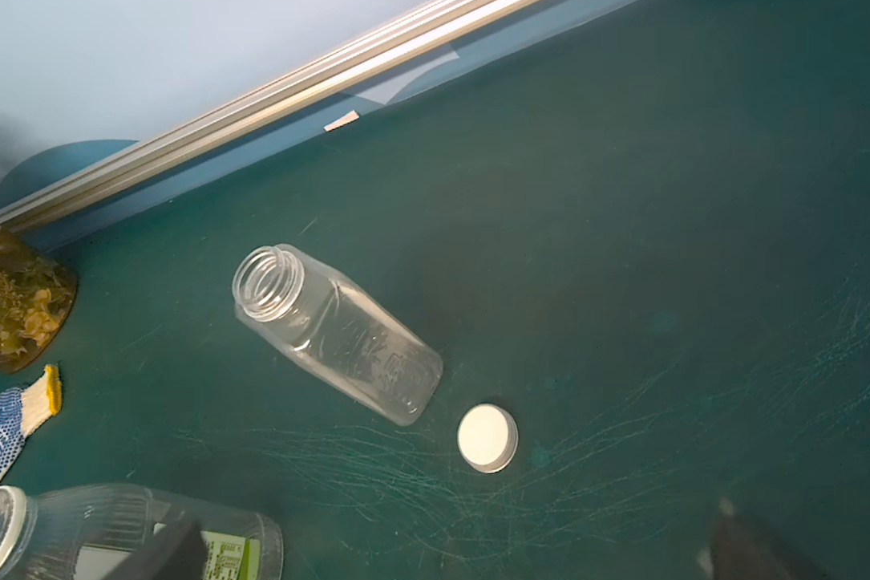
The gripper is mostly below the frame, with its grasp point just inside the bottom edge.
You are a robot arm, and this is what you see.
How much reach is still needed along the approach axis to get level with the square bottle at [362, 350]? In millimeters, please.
It's 212 mm.
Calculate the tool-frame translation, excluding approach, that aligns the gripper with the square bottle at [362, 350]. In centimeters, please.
You'd move 6.2 cm left and 11.6 cm down.
